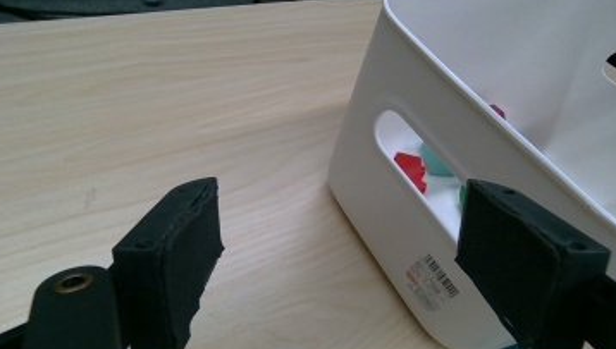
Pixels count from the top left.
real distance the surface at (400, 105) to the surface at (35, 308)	0.163 meters
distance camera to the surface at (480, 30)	0.271 meters
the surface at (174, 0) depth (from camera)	1.573 meters
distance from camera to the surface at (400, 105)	0.184 meters
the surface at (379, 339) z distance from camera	0.227 meters
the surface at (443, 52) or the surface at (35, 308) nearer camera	the surface at (35, 308)
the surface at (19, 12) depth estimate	1.333 meters
